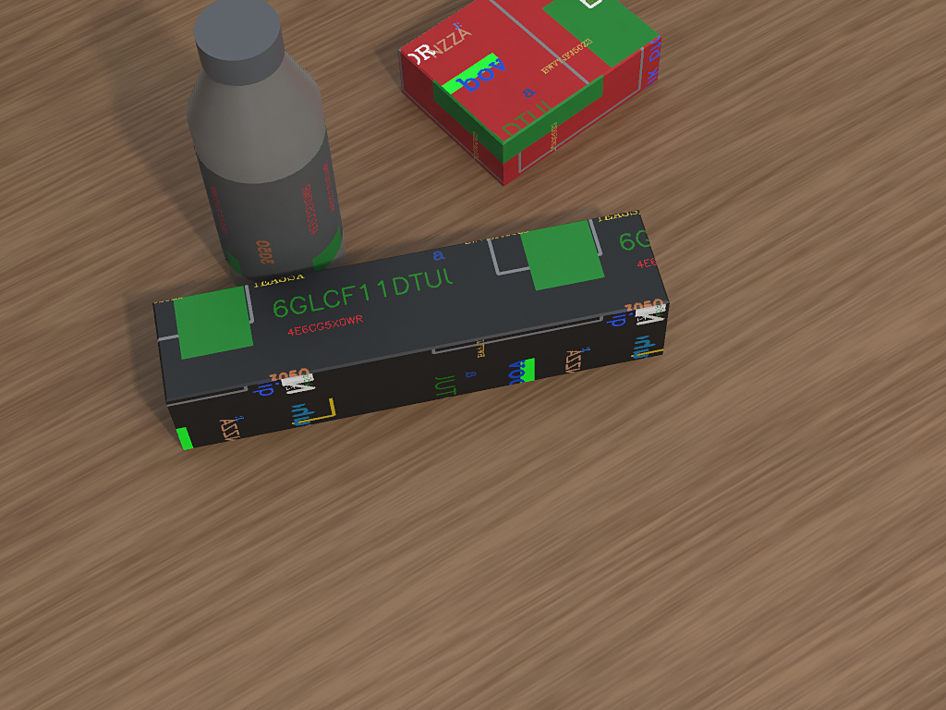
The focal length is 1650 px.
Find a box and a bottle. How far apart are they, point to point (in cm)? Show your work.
Box: pixel (410, 329), depth ≈ 62.2 cm
Bottle: pixel (262, 147), depth ≈ 59.2 cm
Gap in the image plane ≈ 8.3 cm
Depth gap = 62.2 - 59.2 = 3.0 cm
Total distance = √(gap in the image plane² + depth gap²) = √(8.3² + 3.0²) = 8.8 cm
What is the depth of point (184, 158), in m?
0.718
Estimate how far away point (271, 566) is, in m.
0.616
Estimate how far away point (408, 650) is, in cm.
59.7
